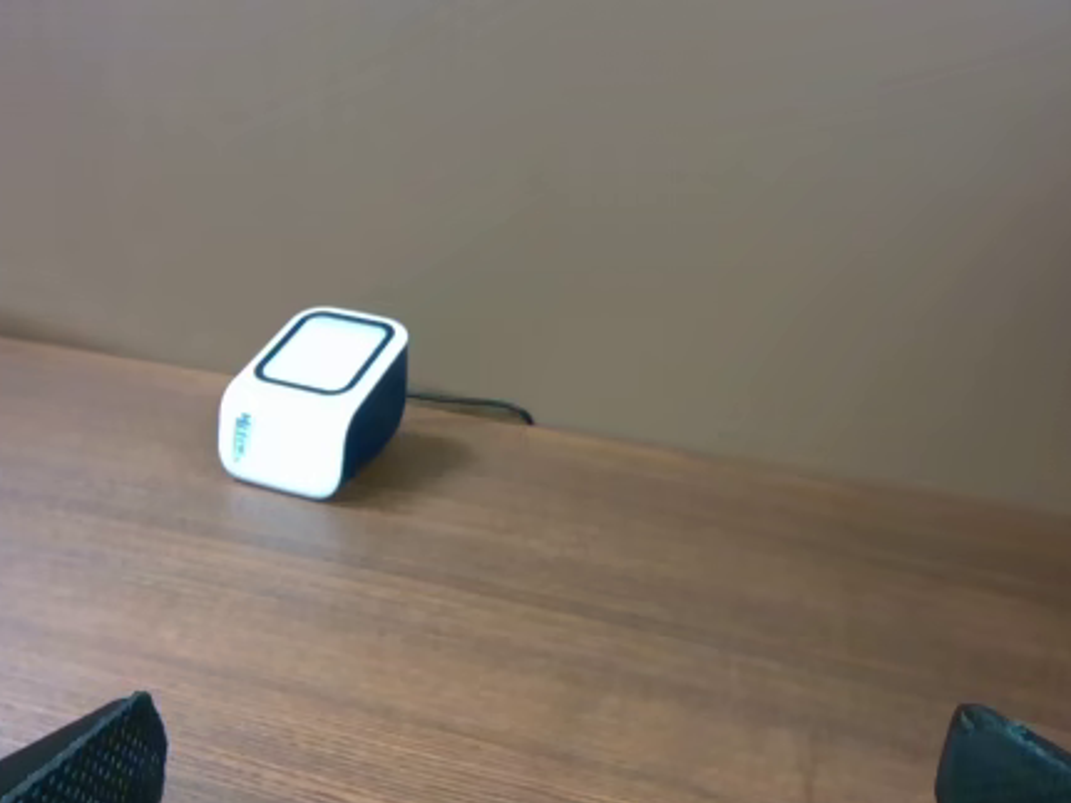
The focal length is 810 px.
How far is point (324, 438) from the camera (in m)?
0.490
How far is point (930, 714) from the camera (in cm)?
38.5
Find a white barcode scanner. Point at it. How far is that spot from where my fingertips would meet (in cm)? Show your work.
Where the fingertips would meet: pixel (550, 740), depth: about 9.5 cm
White barcode scanner: pixel (314, 401), depth: about 49.5 cm
Forward = object depth - fingertip depth = 49.5 - 9.5 = 40.0 cm
Right of the fingertips: about -14.5 cm
Down from the fingertips: about -6.1 cm
Straight-line distance = sqrt(forward^2 + right^2 + down^2) = sqrt(40.0^2 + (-14.5)^2 + (-6.1)^2) = 43.0 cm
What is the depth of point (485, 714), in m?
0.355
